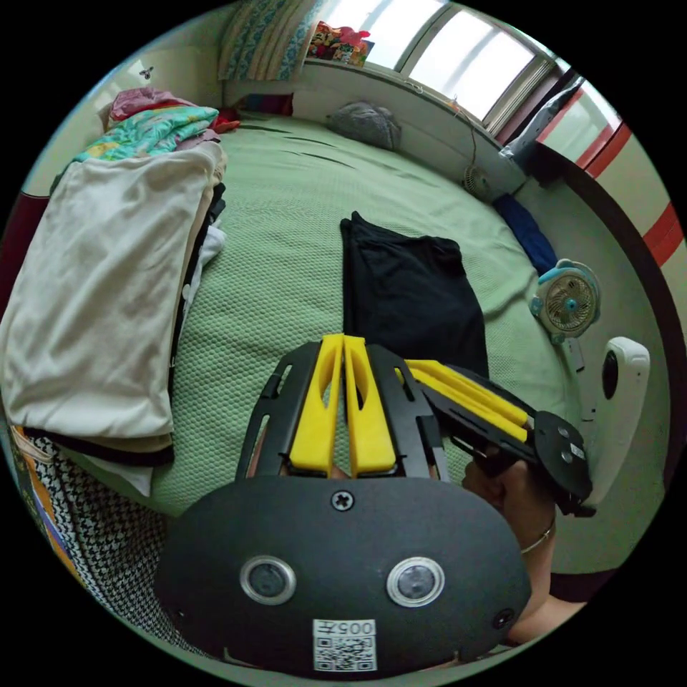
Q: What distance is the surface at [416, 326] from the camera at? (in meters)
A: approximately 0.276 meters
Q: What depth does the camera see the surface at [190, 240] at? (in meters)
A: approximately 0.133 meters
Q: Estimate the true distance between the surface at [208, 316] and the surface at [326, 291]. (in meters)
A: approximately 0.150 meters
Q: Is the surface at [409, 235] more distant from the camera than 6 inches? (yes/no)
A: yes
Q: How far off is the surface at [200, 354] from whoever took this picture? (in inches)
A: approximately 7.2 inches
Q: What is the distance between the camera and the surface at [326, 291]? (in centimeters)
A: approximately 25.8 centimeters
